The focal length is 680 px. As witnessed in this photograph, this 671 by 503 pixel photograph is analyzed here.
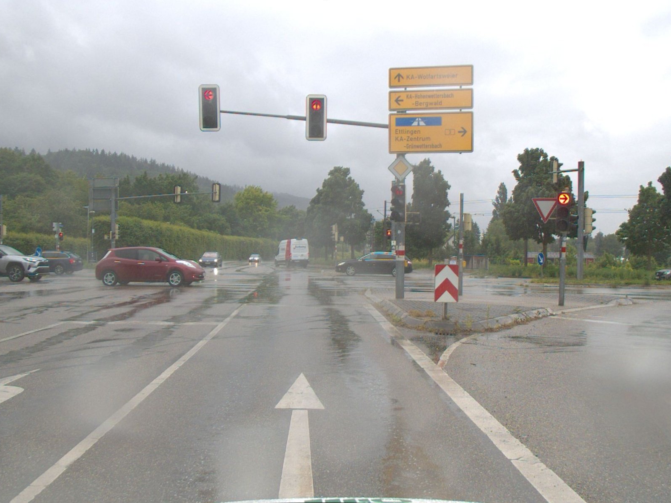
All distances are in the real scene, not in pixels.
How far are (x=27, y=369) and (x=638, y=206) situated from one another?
67646 mm

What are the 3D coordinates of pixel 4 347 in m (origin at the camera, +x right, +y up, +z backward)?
(-4.94, -1.37, -10.02)

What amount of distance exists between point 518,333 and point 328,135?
9814 millimetres

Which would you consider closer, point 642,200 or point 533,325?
point 533,325

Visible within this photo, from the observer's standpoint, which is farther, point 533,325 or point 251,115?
point 251,115

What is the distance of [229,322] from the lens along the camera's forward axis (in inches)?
537

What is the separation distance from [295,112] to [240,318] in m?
8.67

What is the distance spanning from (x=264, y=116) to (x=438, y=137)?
216 inches

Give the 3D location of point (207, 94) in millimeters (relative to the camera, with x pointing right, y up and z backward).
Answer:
(-3973, 4669, -20960)

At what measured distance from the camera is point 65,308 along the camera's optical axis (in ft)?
54.7

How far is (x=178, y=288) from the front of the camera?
1069 inches

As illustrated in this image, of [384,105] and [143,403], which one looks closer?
[143,403]

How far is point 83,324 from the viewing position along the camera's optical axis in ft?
44.8

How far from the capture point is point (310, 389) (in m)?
7.44

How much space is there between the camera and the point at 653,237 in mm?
67598

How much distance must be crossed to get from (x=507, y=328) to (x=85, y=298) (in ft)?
40.8

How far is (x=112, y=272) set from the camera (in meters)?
27.0

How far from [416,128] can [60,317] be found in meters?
11.8

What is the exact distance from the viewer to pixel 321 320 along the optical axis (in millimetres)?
14393

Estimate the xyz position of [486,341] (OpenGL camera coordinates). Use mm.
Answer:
(2637, -1502, -11874)

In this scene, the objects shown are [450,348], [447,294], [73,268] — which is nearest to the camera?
[450,348]

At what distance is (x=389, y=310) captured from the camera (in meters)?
16.6

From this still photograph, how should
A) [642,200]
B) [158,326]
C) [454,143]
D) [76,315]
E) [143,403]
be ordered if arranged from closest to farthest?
[143,403] → [158,326] → [76,315] → [454,143] → [642,200]
